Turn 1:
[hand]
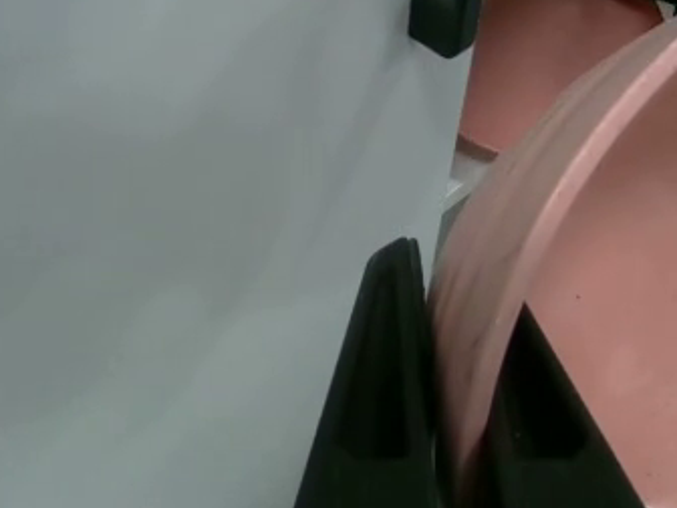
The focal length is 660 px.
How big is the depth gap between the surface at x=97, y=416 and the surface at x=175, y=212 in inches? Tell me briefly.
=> by 1.1 inches
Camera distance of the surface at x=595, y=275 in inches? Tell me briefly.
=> Around 5.8 inches.
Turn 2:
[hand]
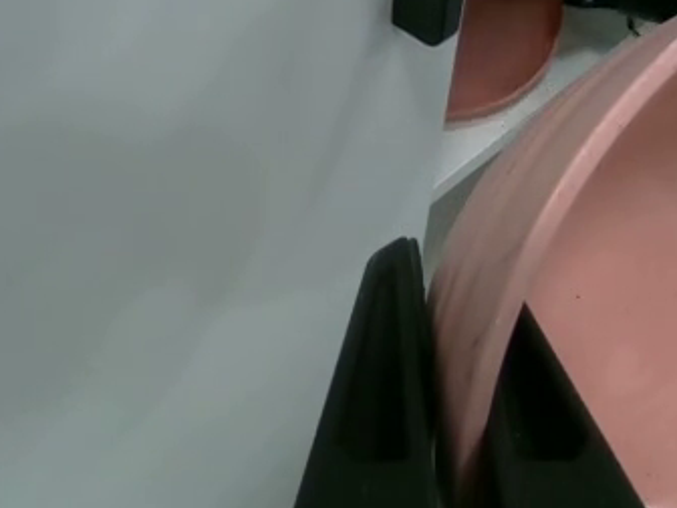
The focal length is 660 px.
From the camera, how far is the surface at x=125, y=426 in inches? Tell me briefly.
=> Approximately 9.7 inches.
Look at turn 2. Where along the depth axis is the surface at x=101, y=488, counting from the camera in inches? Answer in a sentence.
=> It's about 10.3 inches away.
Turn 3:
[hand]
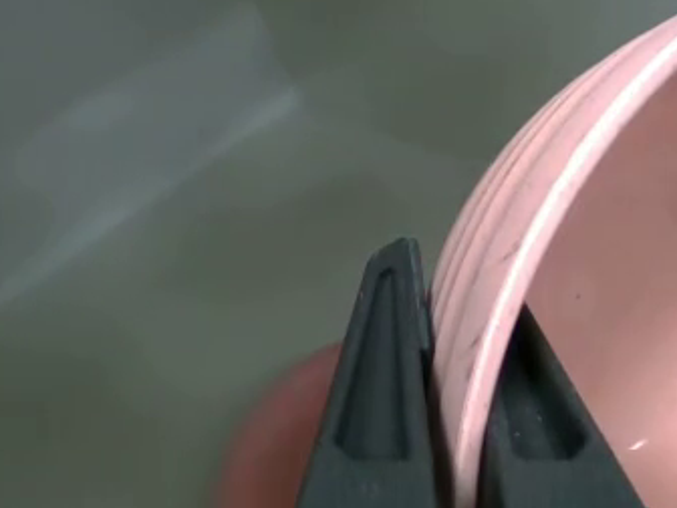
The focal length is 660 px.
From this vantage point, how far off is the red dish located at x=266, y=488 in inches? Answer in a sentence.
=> It's roughly 13.3 inches from the lens.
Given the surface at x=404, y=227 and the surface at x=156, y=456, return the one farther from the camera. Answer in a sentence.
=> I'd go with the surface at x=404, y=227.
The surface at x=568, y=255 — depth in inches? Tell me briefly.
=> Maybe 5.6 inches.
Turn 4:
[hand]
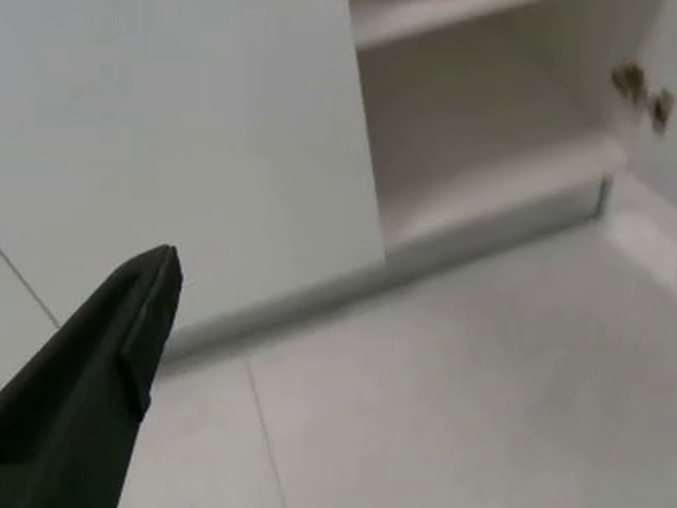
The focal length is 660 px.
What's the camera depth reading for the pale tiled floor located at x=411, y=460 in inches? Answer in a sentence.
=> The pale tiled floor located at x=411, y=460 sits about 29.3 inches away.
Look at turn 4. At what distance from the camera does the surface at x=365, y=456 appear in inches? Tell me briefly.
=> Roughly 29.9 inches from the viewpoint.
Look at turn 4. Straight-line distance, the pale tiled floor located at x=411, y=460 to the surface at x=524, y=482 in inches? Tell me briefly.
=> Approximately 5.1 inches.
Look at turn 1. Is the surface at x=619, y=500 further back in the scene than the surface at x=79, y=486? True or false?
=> false
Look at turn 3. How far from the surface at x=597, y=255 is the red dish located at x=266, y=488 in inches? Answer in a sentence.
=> I get 9.7 inches.
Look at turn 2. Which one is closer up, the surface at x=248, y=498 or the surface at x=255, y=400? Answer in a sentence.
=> The surface at x=255, y=400 is nearer the lens.
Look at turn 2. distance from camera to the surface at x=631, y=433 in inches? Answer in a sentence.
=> It's 6.4 inches away.
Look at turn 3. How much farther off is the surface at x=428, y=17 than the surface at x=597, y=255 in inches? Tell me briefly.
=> About 11.9 inches.
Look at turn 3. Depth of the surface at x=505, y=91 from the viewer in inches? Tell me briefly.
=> Approximately 17.1 inches.
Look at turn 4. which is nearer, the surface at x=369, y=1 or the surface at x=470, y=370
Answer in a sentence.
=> That would be the surface at x=369, y=1.
